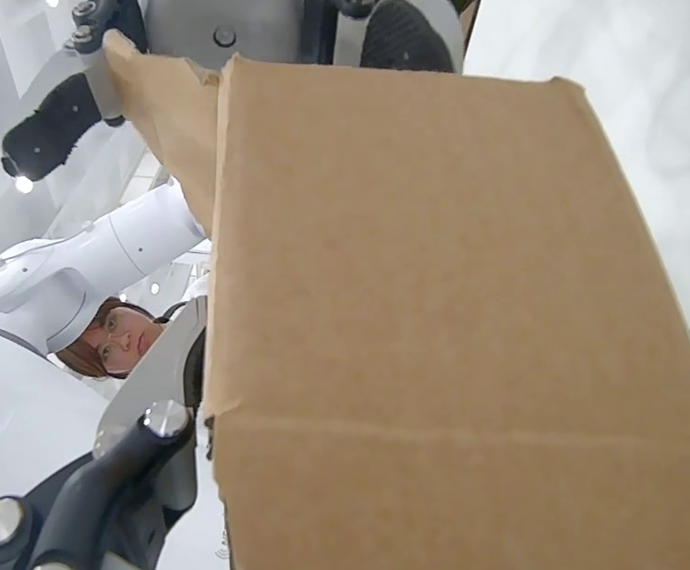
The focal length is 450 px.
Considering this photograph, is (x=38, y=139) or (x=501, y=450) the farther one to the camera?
(x=38, y=139)

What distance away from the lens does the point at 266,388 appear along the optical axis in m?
0.061

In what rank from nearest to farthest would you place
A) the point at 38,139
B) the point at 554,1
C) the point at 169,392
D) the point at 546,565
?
the point at 546,565
the point at 169,392
the point at 38,139
the point at 554,1

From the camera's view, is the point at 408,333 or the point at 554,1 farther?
the point at 554,1

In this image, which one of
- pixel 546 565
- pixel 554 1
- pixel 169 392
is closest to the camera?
pixel 546 565

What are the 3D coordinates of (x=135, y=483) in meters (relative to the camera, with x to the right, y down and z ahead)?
(-0.035, 0.033, 0.067)

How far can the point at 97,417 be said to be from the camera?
370 millimetres

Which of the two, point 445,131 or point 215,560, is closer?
point 445,131

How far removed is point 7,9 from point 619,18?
5.446 meters

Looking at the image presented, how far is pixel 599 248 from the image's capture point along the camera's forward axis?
0.085m

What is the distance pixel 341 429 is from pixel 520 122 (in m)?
0.076

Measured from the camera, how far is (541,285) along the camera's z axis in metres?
0.079

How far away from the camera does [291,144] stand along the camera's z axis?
0.085 m

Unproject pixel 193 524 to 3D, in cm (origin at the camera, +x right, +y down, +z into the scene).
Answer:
(-12.9, 20.9, 35.8)

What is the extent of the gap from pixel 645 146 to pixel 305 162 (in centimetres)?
27.5

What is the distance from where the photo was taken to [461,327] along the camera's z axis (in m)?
0.072

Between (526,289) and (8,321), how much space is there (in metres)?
0.533

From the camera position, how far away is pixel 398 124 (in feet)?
0.306

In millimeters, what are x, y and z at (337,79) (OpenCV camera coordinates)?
(-2, -44, 96)

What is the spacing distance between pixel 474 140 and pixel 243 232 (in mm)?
52

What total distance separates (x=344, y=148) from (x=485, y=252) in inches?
1.26

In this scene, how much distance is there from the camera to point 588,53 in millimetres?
335

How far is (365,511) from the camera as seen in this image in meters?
0.056
